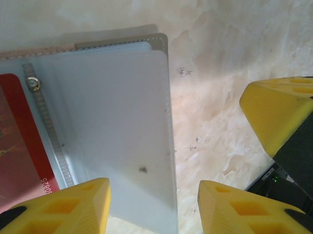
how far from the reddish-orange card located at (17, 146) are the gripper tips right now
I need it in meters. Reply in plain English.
Measured from the fingertips, the reddish-orange card located at (17, 146) is 0.067 m away.
